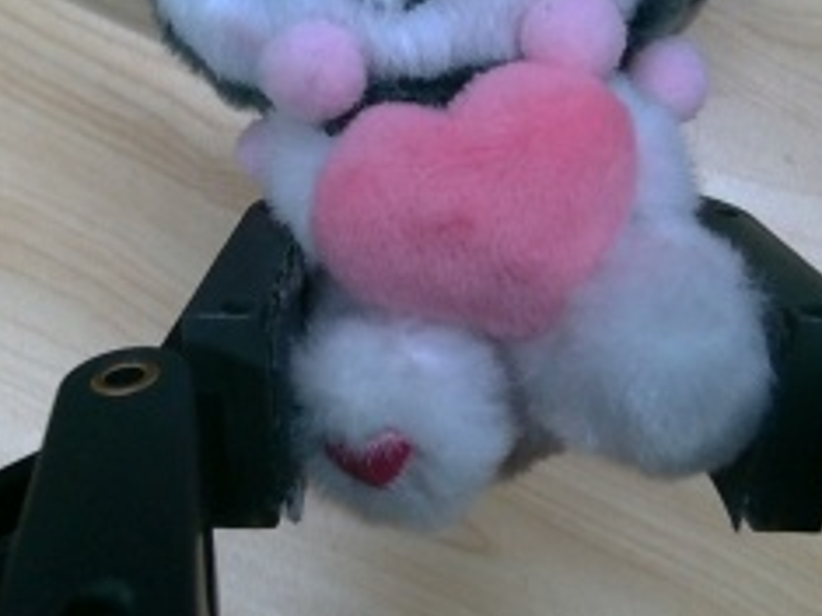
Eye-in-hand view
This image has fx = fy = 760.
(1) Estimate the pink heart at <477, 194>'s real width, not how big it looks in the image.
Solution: My estimate is 0.028 m.
